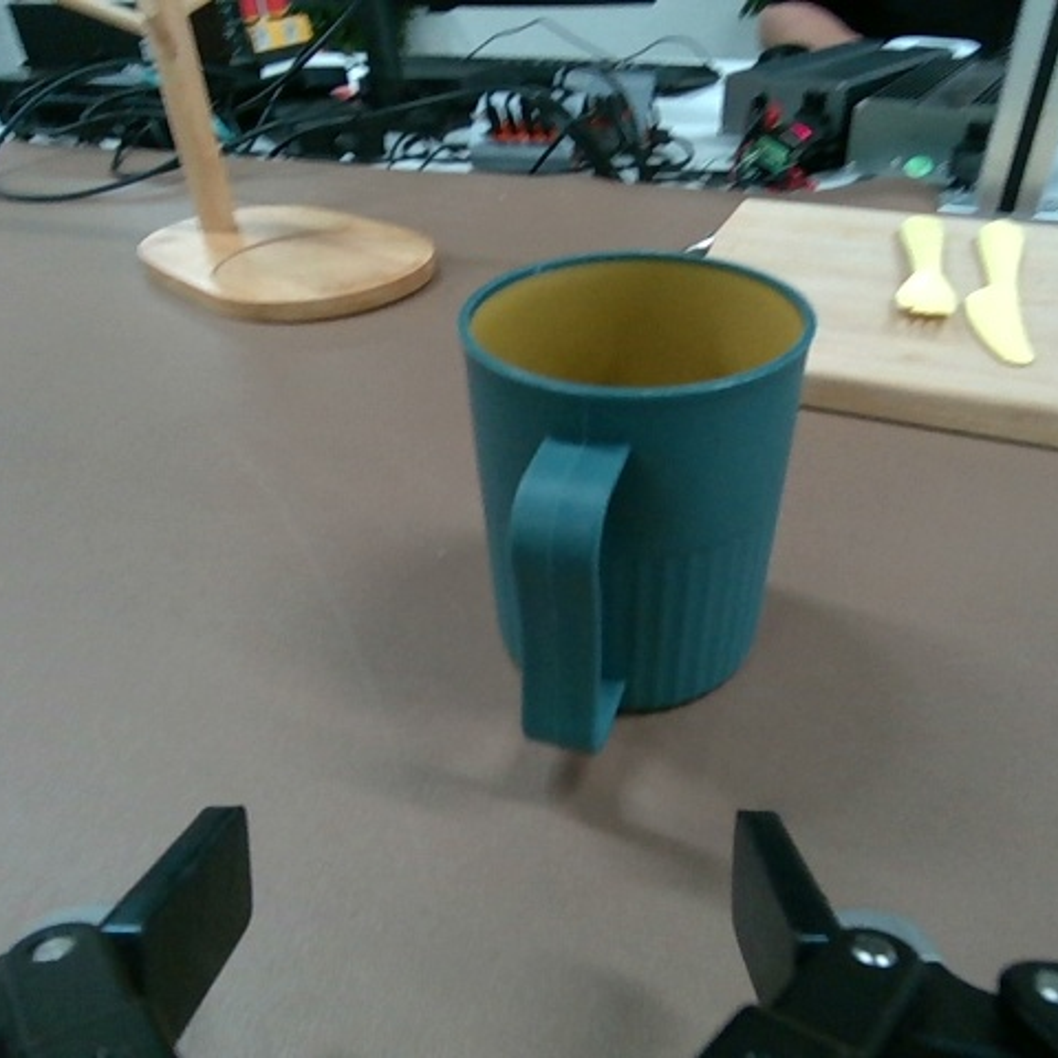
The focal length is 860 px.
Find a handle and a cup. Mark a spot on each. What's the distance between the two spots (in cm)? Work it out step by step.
Handle: pixel (569, 479), depth ≈ 16.7 cm
Cup: pixel (638, 519), depth ≈ 18.6 cm
Difference in the image plane ≈ 1.7 cm
Depth difference = 18.6 − 16.7 = 1.9 cm
Straight-line distance = √(difference in the image plane² + depth difference²) = √(1.7² + 1.9²) = 2.5 cm
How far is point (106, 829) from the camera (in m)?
0.204
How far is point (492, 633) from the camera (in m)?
0.255
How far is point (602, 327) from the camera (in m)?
0.235
